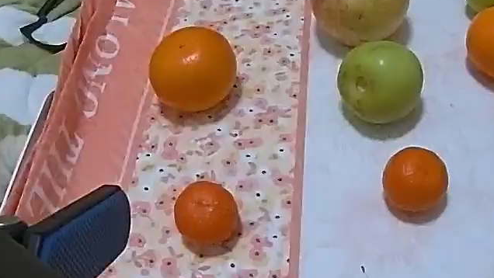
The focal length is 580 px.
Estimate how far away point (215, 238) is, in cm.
30.6
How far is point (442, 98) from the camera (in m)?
0.39
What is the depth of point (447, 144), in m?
0.36
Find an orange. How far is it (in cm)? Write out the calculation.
Position in the image: (193, 67)
Edge pixels: (148, 69), (236, 69)
Apparent size = 236 - 148 = 88 px
Physical size ≈ 5.8 cm
Depth = focal length * physical size / apparent size = 580 * 5.8 / 88 = 38.2 cm
